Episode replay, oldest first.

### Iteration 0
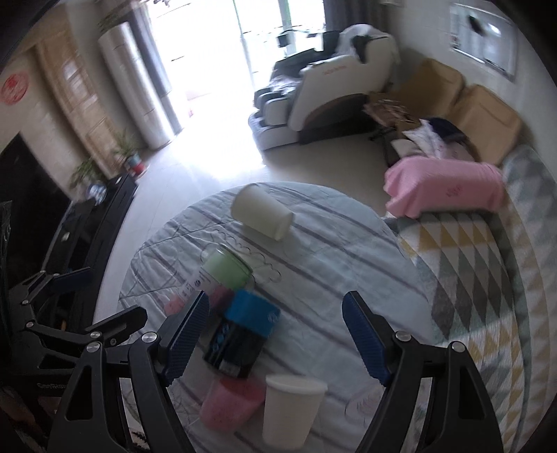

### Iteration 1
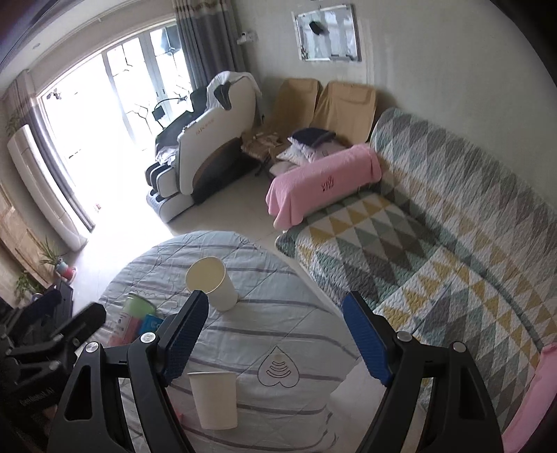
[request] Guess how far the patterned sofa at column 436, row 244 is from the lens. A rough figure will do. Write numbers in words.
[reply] seven hundred ninety-six millimetres
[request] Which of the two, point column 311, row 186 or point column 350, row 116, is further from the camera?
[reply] point column 350, row 116
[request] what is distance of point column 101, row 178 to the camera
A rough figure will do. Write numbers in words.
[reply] two thousand two hundred twenty-eight millimetres
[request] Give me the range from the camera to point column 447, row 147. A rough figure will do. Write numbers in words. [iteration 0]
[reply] seven hundred eighty-six millimetres
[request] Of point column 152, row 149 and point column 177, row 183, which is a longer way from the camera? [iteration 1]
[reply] point column 152, row 149
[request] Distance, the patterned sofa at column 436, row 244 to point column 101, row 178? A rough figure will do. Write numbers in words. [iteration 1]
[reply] three thousand six hundred twenty-seven millimetres
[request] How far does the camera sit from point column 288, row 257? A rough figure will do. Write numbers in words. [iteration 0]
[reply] three hundred forty-six millimetres
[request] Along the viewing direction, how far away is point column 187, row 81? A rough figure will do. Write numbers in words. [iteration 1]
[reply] one thousand nine hundred eighty-seven millimetres
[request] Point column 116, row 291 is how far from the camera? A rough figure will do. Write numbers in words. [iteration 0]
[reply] one thousand one hundred eighty millimetres
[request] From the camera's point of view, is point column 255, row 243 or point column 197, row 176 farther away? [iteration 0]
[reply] point column 197, row 176
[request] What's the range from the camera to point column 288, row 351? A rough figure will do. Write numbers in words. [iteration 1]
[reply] three hundred eight millimetres
